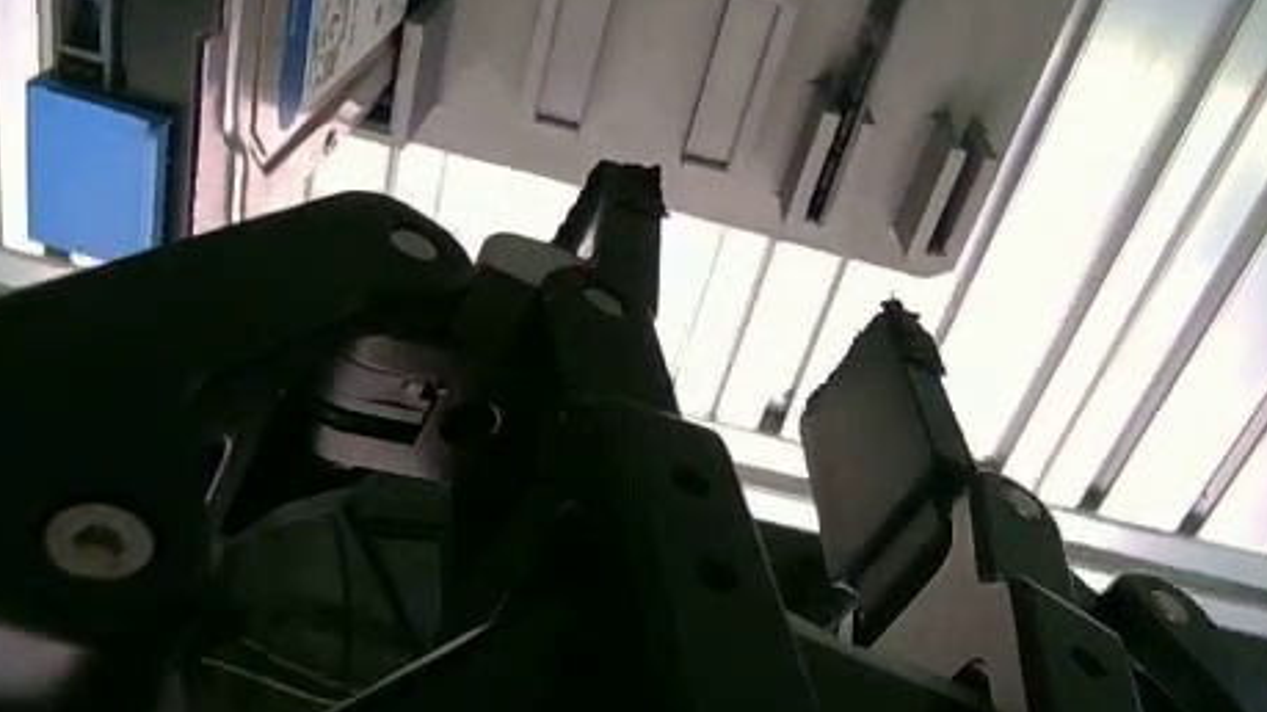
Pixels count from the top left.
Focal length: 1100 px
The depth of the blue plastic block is 16.0 cm.
